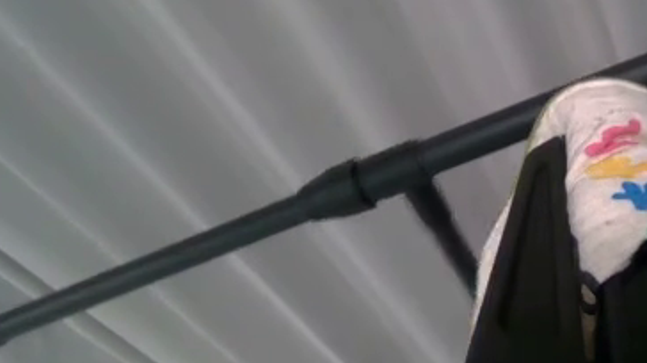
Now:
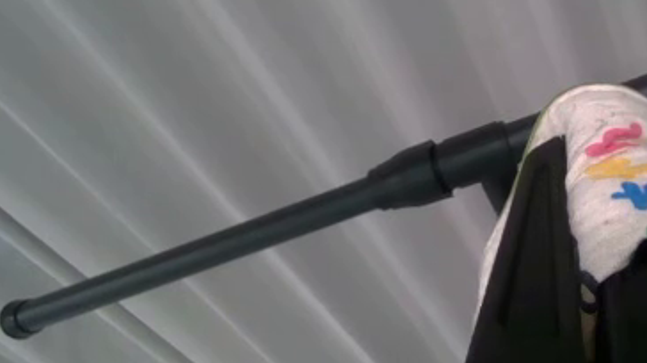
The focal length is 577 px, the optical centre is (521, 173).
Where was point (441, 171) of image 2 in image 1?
[363, 186]
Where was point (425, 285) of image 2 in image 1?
[398, 289]
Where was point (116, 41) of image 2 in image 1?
[81, 65]
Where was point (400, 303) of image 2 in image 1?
[375, 308]
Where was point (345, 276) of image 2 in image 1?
[319, 284]
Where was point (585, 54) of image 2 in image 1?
[538, 61]
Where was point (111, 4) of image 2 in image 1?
[74, 29]
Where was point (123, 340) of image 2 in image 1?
[102, 356]
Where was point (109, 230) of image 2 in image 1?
[82, 248]
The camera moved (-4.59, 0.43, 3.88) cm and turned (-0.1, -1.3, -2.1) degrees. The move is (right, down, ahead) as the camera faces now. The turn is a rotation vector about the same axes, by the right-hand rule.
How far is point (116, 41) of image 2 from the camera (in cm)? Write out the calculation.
In image 1: (81, 65)
Lens distortion: too large to triangulate
Estimated depth: about 85.0 cm
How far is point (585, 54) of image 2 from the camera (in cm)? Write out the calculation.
In image 1: (538, 61)
Lens distortion: small
Corrected for the turn = (538, 61) rotated by (0.1, 1.3, 2.1) degrees = (555, 61)
Shift in x = 555 - 585 = -30 px
Pixels from centre = 555 - 521 = 34 px
Depth = (focal length * move right - pixels from centre * move ahead) / shift = (577 * (-4.59) - 34 * 3.88) / (-30) = (-2648.43 - 131.92) / (-30) = -2780.35 / (-30) = 92.7 cm
